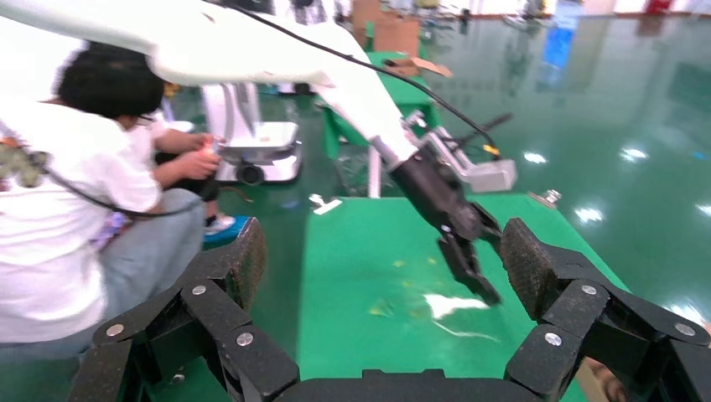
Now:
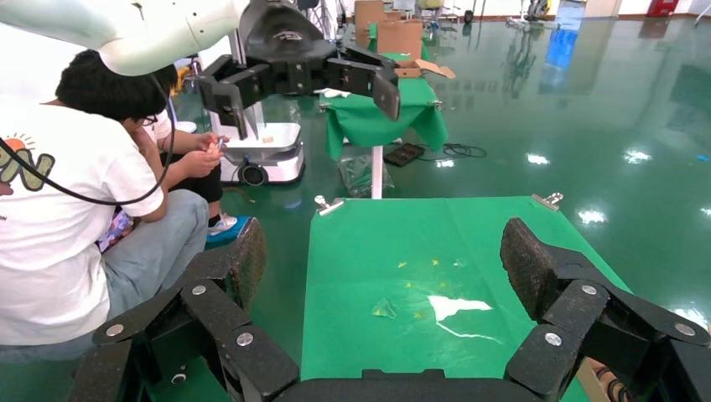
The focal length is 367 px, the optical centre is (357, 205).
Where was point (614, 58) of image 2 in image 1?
[610, 56]
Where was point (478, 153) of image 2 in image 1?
[475, 152]
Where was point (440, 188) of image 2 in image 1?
hidden
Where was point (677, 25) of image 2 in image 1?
[673, 23]
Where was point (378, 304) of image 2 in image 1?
[375, 303]
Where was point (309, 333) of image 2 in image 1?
[306, 333]
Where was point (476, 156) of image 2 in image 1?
[473, 154]
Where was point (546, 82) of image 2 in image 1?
[543, 81]
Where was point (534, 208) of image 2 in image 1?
[531, 206]
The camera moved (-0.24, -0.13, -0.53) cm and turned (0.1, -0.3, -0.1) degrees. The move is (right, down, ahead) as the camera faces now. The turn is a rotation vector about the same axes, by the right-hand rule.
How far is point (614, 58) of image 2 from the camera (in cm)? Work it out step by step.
Same point in image 1: (610, 56)
Lens distortion: small
Without the rotation = (610, 56) rotated by (-0.1, 0.3, 0.1) degrees = (613, 57)
Parallax in x = 613 - 614 = -1 px, too small to triangulate
Estimated depth ≈ 369.6 cm
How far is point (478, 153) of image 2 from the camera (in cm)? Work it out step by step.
Same point in image 1: (475, 152)
Lens distortion: small
Without the rotation = (475, 152) rotated by (-0.1, 0.3, 0.1) degrees = (477, 153)
Parallax in x = 477 - 478 = -1 px, too small to triangulate
Estimated depth ≈ 221.1 cm
